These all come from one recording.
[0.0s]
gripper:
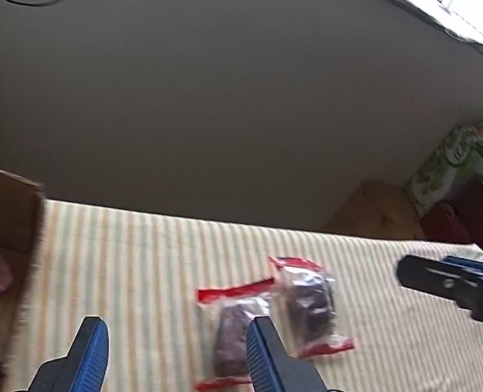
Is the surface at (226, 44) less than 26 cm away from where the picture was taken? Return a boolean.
false

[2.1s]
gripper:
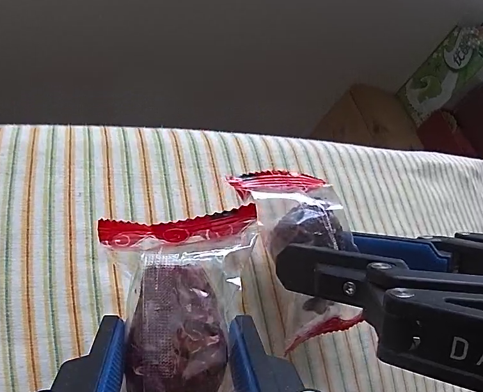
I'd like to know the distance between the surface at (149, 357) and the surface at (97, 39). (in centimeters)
57.4

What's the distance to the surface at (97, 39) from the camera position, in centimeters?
55.4

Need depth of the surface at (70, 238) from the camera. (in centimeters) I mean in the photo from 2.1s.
15.8

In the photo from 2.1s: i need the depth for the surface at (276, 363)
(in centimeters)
9.3

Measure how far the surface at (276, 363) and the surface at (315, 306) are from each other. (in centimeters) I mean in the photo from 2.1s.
7.4

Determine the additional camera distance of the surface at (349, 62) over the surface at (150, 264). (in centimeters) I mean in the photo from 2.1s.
64.9

